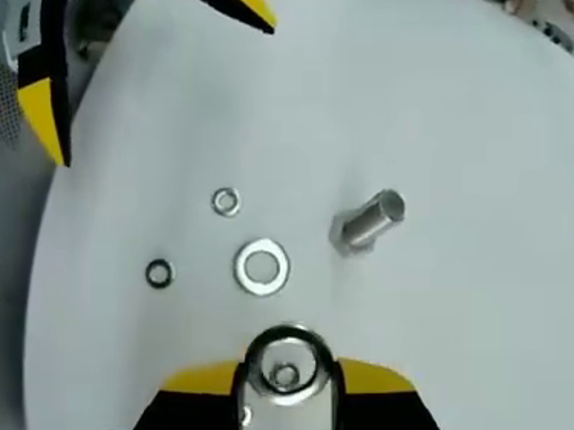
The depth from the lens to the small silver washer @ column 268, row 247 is 21.5 cm.
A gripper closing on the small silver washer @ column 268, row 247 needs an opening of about 3.5 cm.
